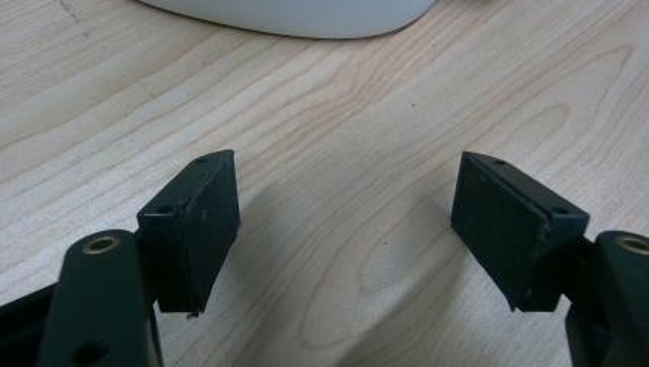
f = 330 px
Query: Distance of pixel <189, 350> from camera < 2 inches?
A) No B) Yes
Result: A
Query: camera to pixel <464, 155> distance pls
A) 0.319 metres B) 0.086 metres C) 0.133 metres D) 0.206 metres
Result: B
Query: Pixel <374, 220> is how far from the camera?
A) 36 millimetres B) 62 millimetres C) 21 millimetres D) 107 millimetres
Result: D
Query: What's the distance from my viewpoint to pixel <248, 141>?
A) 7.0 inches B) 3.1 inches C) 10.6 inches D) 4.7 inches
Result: D
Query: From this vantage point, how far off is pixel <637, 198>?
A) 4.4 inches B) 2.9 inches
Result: A
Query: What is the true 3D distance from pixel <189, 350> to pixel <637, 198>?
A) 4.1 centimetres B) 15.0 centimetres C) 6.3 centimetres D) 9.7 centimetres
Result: B
